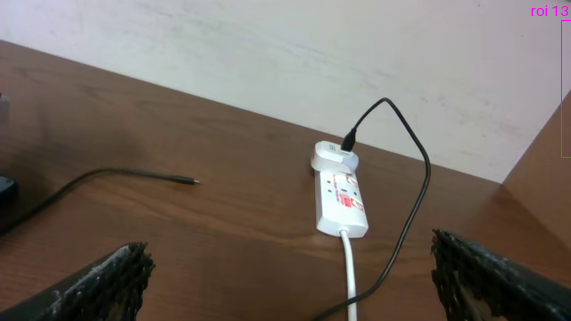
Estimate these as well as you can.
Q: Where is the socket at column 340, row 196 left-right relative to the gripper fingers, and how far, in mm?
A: 74 mm right
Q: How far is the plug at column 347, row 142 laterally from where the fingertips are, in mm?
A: 98 mm right
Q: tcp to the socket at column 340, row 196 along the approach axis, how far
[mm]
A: ~255 mm
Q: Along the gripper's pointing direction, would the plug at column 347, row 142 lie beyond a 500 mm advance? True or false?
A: false
